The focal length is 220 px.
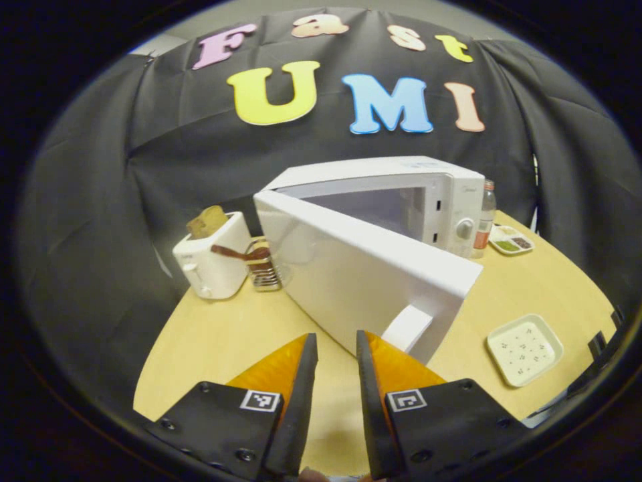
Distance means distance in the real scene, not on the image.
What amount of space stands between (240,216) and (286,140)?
35.4cm

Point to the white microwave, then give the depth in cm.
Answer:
(443, 194), 34.6 cm

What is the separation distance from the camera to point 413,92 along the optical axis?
2.029 feet

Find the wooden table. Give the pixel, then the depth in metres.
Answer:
(222,335), 0.370 metres

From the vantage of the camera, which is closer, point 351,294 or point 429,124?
point 351,294

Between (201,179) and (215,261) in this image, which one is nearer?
(215,261)

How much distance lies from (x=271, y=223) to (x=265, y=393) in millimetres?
293

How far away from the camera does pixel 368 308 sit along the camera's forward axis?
19.4 centimetres

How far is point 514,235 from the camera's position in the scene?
1.622ft

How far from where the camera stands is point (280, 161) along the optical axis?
71.2 cm

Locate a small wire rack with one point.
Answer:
(262, 264)

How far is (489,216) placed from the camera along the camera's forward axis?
0.400 metres

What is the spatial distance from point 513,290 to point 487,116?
3.098 ft

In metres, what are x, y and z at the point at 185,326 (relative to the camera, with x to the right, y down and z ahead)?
(-0.326, 0.223, 0.394)

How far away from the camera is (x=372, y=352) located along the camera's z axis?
0.107 metres

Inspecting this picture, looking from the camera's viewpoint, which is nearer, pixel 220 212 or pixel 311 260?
pixel 311 260

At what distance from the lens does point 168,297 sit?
29.09 inches

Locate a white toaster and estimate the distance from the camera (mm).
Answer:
(212, 264), 429 mm

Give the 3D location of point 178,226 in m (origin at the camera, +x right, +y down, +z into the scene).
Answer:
(-0.582, -0.071, 0.733)

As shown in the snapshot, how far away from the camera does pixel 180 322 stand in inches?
15.92

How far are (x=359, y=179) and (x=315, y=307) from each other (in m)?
0.250
